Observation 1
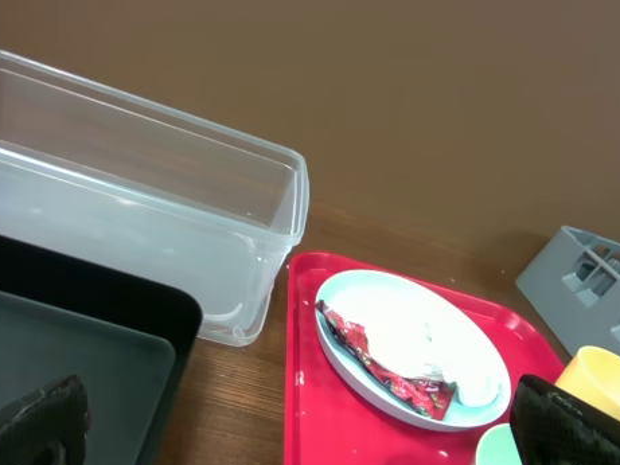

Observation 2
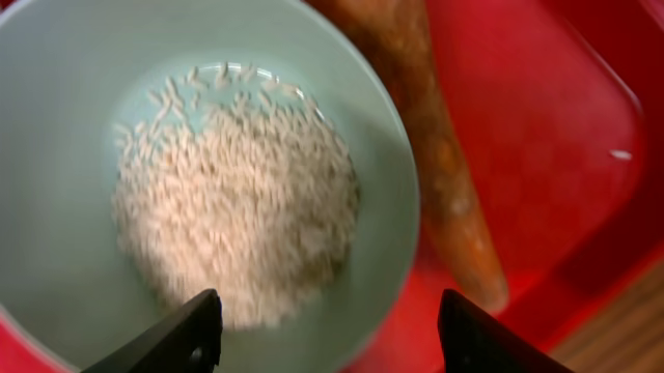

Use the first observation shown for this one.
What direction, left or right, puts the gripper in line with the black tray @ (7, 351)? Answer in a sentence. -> To grasp the black tray @ (7, 351), the jaws have to slide left.
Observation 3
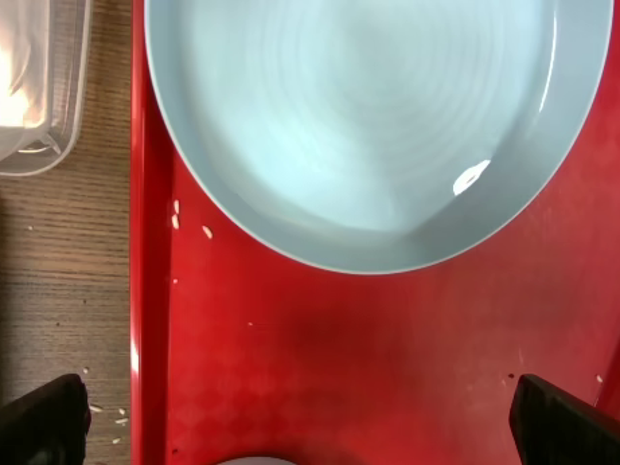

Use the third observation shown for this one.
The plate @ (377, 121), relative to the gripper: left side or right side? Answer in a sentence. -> The plate @ (377, 121) lies to the gripper's right.
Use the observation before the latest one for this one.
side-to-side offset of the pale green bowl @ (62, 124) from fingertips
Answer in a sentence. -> The lateral offset of the pale green bowl @ (62, 124) from the gripper fingertips is 8.1 centimeters to the left.
